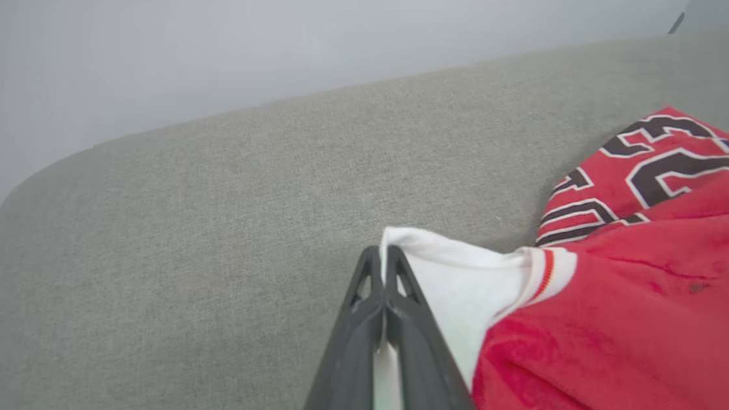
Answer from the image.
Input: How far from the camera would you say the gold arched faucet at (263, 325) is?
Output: Not found.
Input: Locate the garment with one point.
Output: (653, 320)
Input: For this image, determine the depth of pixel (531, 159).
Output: ~26.8 cm.
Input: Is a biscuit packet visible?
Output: No.
